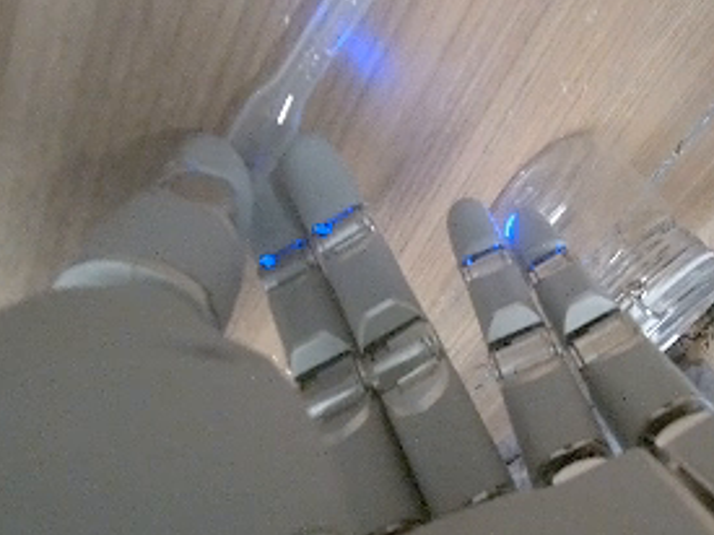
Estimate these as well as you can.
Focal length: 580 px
Q: Identify whichever of the surface at (351, 107) and the surface at (595, 136) lies farther from the camera.
A: the surface at (595, 136)
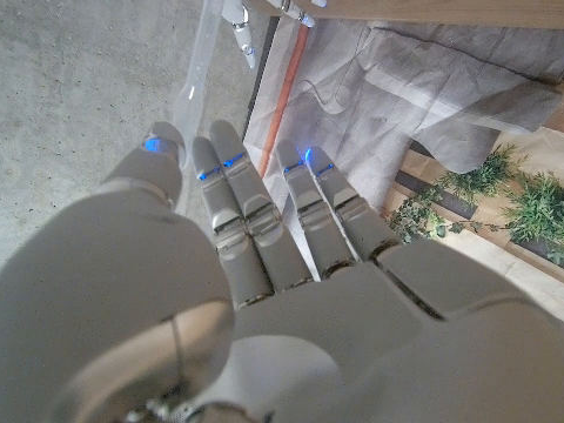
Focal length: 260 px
Q: Identify whichever of the surface at (563, 303) and the surface at (309, 131) lies farther from the camera.
A: the surface at (309, 131)
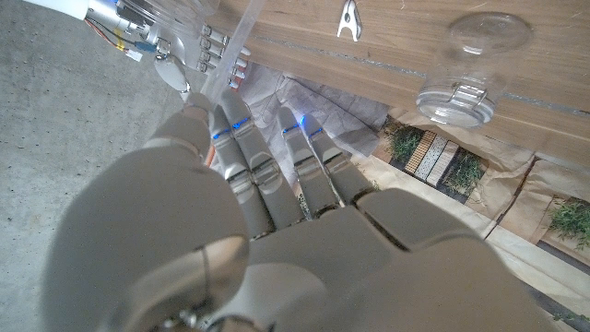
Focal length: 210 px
Q: Identify whichever of the surface at (302, 82) and the surface at (197, 85) lies farther from the camera.
A: the surface at (197, 85)
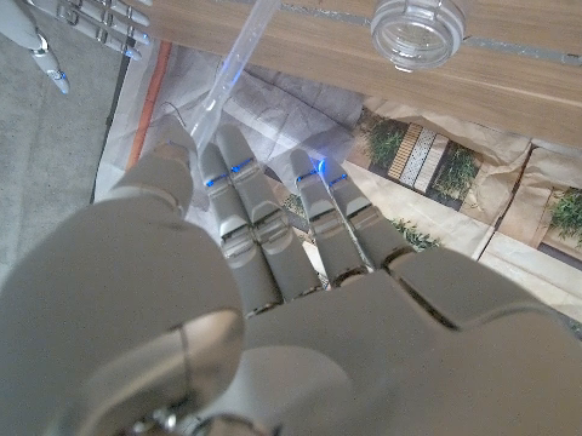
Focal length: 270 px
Q: Identify whichever of the cup at (420, 28) and the surface at (538, 137) lies farther from the camera.
A: the surface at (538, 137)
